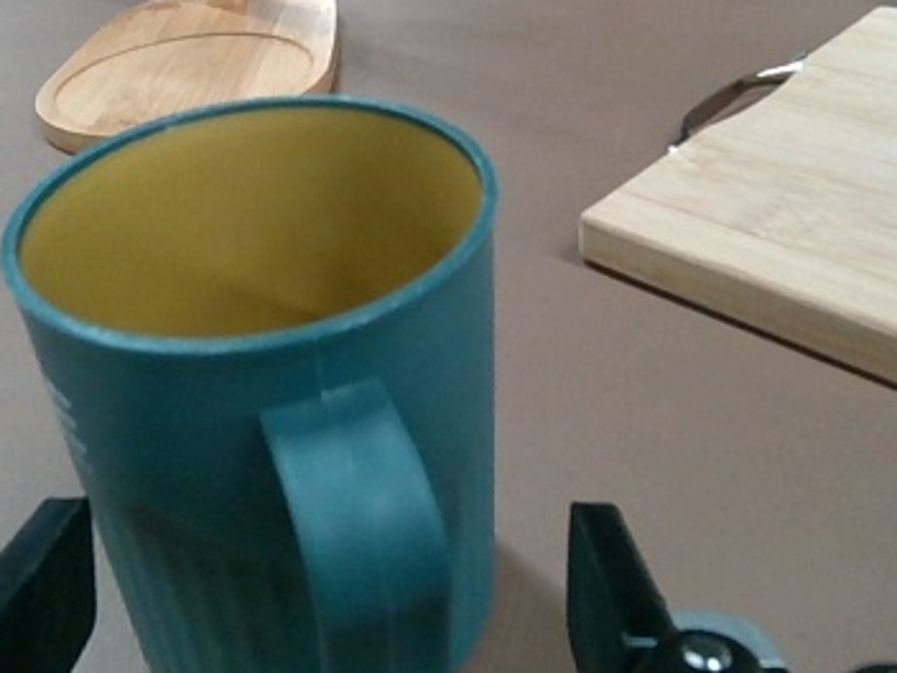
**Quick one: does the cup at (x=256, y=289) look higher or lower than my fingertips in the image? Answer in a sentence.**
In the image, the cup at (x=256, y=289) appears higher than the fingertips.

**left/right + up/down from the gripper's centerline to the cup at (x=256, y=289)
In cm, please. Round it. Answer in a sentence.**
Shift 2 cm left and 4 cm up.

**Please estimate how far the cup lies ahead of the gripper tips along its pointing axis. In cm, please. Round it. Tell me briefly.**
Approximately 5 cm.

